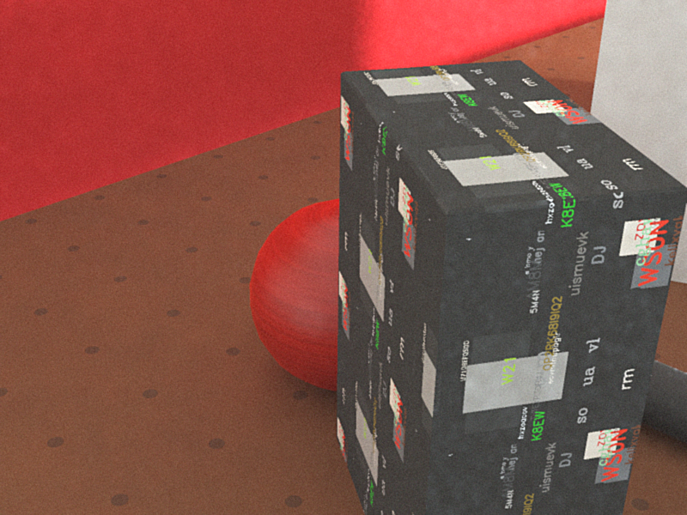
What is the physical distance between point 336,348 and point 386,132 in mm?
123

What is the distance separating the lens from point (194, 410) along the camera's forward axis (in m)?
0.386

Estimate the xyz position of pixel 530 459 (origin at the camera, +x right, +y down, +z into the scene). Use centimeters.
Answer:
(5.0, 5.4, 25.8)

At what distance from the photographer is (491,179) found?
0.229m

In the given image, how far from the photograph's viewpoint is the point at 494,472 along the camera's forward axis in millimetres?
257

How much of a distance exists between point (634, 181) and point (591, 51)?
0.627 m

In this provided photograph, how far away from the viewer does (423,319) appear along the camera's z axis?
24.1cm

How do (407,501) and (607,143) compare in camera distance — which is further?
(407,501)

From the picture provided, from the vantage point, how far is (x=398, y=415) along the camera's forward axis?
0.905ft

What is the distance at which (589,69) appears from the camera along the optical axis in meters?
0.774

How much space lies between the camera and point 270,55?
2.327ft

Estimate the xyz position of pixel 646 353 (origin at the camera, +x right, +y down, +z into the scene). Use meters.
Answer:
(0.079, 0.025, 0.249)

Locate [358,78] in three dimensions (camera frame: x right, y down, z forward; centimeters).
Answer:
(0.5, -5.5, 29.4)

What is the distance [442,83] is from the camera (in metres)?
0.290

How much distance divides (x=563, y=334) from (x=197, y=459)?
0.173 meters

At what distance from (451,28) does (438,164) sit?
0.644 metres

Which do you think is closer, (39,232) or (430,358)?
(430,358)

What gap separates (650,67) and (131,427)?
277mm

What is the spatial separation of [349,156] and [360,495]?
0.122 metres

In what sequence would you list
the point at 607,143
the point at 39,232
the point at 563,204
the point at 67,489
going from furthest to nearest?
the point at 39,232
the point at 67,489
the point at 607,143
the point at 563,204

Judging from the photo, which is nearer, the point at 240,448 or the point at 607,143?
the point at 607,143

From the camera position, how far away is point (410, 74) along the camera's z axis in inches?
11.72

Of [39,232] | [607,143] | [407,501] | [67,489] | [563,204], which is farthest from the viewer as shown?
[39,232]
